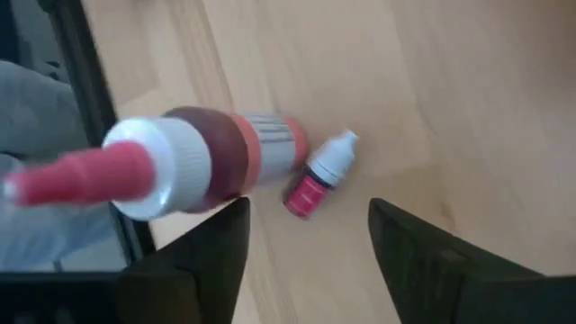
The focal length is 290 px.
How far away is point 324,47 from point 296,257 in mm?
116

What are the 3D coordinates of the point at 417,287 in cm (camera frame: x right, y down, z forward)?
(3.4, 3.3, 7.6)

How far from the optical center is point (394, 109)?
138 mm

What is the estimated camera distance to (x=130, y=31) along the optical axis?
191 millimetres

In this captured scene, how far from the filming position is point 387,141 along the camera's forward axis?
0.465 feet

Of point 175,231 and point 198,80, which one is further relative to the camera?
point 175,231

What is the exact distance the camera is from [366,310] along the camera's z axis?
15.7cm

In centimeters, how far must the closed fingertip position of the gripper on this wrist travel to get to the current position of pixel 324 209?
5.1

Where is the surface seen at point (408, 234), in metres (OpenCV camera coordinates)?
(0.033, 0.020, 0.079)

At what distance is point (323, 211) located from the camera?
0.520ft

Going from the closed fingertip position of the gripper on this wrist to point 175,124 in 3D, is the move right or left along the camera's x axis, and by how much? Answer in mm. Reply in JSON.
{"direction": "left", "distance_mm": 41}

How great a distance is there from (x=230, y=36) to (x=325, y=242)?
0.126 metres

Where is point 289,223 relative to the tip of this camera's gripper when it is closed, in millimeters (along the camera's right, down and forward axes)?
(-9, 17, 58)

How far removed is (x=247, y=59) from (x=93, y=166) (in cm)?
11.7

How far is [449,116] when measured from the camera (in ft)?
0.428

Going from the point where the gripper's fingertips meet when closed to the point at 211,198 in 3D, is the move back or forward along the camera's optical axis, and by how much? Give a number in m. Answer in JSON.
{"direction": "back", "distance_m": 0.022}

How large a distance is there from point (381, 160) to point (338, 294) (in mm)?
79

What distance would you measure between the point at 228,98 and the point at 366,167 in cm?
8.7

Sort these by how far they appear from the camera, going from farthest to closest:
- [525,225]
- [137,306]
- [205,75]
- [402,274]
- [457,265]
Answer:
1. [205,75]
2. [525,225]
3. [402,274]
4. [457,265]
5. [137,306]

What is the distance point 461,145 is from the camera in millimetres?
130

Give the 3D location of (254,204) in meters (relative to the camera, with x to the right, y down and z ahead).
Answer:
(-0.019, 0.026, 0.174)

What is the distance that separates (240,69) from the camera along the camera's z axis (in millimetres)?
165

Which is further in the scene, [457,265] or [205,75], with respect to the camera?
[205,75]

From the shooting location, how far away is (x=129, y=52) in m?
0.194

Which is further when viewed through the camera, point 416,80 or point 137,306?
point 416,80

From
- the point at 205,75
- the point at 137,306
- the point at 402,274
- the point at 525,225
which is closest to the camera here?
the point at 137,306

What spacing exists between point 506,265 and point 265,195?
124mm
